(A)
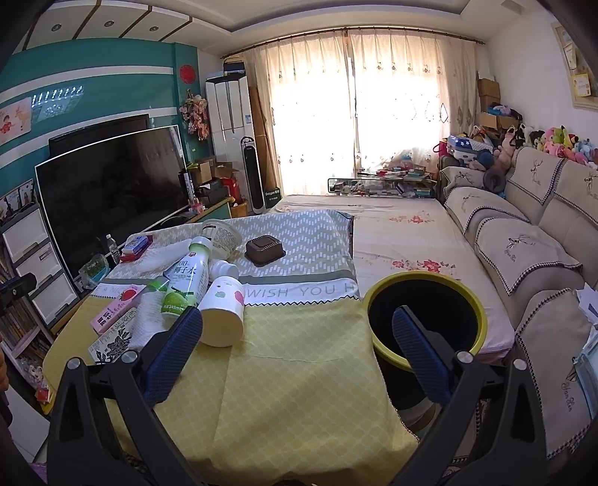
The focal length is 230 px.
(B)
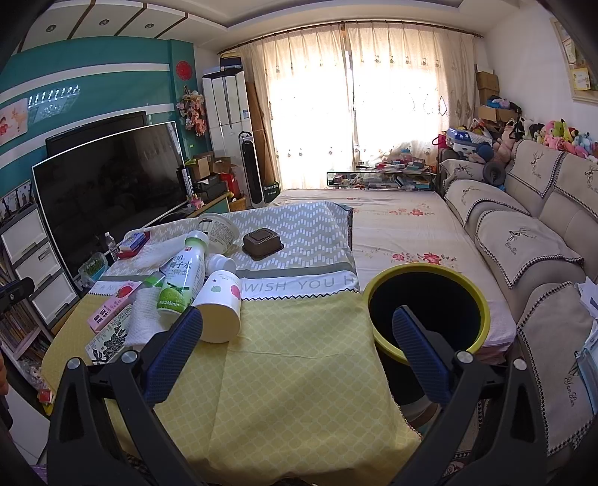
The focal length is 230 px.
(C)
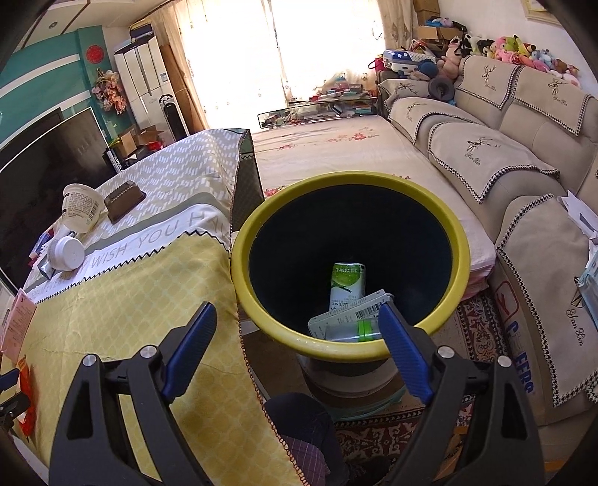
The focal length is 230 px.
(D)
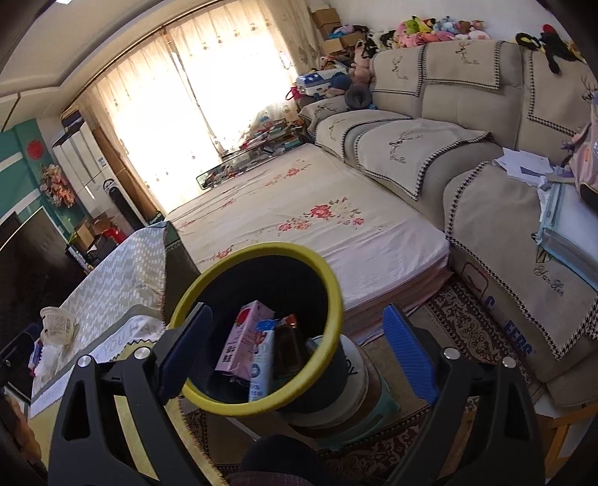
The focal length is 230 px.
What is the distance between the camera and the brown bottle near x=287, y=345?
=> Approximately 289 millimeters
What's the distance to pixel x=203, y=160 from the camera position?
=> Approximately 2464 millimeters
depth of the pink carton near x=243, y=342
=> Approximately 293 millimeters
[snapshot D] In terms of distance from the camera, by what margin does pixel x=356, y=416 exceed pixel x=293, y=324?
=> Approximately 62 millimeters
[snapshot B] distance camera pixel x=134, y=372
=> Approximately 54 millimeters
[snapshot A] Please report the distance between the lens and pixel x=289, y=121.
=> Approximately 2652 millimeters
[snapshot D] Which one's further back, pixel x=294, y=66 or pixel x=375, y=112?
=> Pixel x=294, y=66
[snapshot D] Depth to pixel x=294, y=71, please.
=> Approximately 2121 millimeters
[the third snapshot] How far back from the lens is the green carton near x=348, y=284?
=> Approximately 329 millimeters
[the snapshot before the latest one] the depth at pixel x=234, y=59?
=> Approximately 1903 millimeters
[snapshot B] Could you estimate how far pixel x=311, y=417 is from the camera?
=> Approximately 170 millimeters
